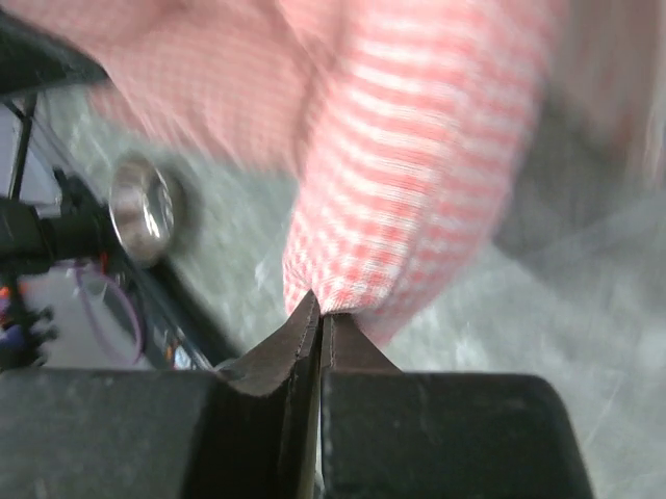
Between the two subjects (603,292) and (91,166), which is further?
(91,166)

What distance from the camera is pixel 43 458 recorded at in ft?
0.097

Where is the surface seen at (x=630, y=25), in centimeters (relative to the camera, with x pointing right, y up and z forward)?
(14.8, 11.4, 20.7)

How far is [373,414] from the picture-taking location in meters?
0.031

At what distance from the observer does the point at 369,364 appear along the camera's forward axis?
0.266ft

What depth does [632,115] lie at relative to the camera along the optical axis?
0.717 ft

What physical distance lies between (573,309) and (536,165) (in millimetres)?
91

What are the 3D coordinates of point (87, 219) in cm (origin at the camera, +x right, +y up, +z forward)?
(-33.0, 3.6, 52.8)

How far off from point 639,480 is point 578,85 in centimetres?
23.5

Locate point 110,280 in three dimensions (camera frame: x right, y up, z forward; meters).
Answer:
(-0.311, -0.044, 0.548)

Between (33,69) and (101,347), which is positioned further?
(101,347)

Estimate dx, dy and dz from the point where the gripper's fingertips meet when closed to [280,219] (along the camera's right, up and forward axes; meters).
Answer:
(-0.050, 0.044, 0.223)

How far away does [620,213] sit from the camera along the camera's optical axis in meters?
0.227

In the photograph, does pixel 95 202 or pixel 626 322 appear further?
pixel 95 202

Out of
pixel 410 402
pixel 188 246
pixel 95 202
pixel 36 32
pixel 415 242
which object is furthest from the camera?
pixel 95 202

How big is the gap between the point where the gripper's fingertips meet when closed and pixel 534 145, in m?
0.177

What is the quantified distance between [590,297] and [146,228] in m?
0.461

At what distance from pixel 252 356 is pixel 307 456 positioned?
0.101ft

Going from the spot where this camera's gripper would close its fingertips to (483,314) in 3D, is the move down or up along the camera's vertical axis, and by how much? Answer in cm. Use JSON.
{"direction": "down", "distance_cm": 2.7}

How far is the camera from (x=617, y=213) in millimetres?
228

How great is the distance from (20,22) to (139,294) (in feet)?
1.268

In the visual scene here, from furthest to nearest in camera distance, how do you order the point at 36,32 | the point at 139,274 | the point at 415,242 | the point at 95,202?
the point at 95,202
the point at 139,274
the point at 36,32
the point at 415,242

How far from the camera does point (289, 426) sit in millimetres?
56

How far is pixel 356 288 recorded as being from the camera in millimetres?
128

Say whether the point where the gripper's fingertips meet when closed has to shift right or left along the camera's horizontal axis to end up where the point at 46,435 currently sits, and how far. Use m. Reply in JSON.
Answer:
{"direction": "left", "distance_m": 0.017}

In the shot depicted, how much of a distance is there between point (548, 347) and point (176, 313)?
378 mm

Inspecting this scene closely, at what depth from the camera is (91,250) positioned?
20.83 inches
